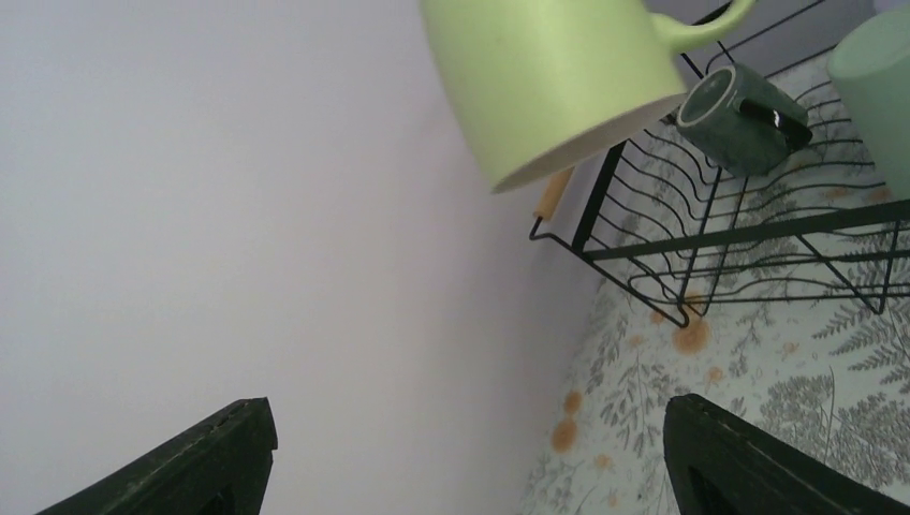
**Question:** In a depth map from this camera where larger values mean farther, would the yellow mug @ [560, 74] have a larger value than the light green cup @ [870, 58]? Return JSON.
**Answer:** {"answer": "no"}

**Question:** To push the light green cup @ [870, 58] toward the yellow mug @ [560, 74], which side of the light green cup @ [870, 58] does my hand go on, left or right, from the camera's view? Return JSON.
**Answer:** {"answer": "right"}

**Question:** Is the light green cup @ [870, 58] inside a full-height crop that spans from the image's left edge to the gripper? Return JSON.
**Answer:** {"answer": "no"}

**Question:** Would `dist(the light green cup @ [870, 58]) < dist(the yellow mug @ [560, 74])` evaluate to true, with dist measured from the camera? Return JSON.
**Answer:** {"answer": "no"}

